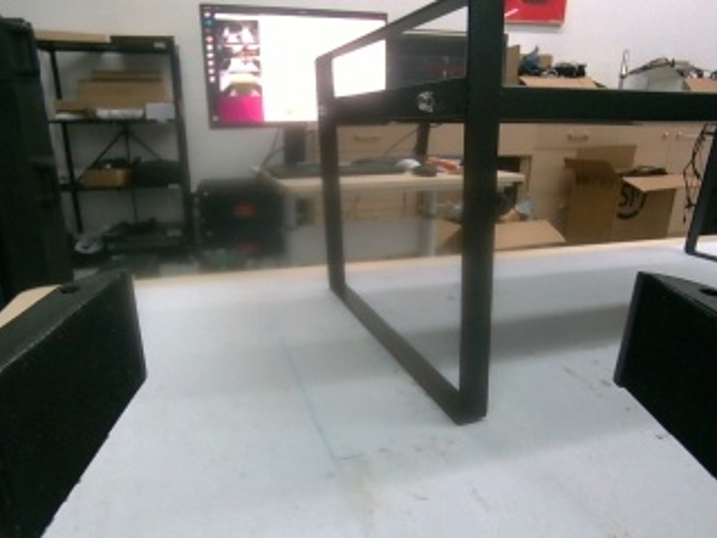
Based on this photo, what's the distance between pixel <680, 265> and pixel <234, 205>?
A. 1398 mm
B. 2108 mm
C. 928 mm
B.

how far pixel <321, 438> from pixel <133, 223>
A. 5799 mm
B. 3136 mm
B.

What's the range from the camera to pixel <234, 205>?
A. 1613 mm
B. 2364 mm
B.

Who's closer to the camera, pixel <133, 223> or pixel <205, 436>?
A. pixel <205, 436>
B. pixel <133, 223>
A.

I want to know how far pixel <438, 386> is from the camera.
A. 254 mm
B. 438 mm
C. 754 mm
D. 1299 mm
A.

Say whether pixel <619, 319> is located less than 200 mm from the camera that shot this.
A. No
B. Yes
A.

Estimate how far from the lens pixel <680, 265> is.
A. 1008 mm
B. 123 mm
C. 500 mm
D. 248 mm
C.

